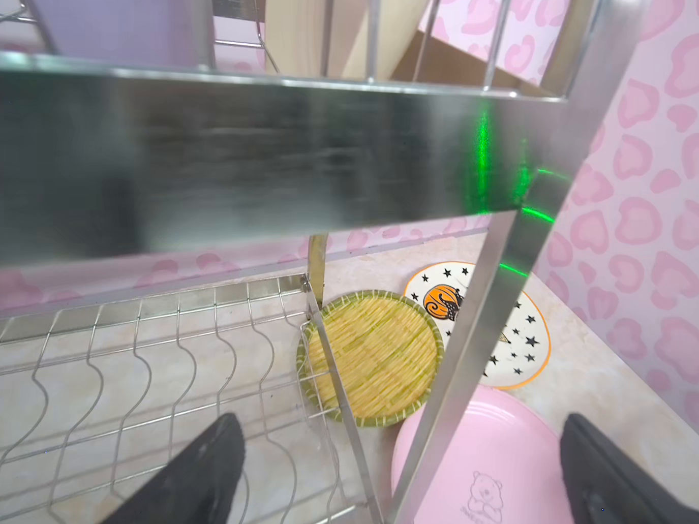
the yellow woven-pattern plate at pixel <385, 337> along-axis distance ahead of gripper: 28 centimetres.
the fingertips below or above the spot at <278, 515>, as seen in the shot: Above.
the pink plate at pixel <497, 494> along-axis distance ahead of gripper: 14 centimetres.
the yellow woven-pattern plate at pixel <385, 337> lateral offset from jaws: Left by 2 centimetres.
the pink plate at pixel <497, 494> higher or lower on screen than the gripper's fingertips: Lower.
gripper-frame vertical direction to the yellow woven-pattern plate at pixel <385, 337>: Down.
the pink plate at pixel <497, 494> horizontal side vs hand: Right.
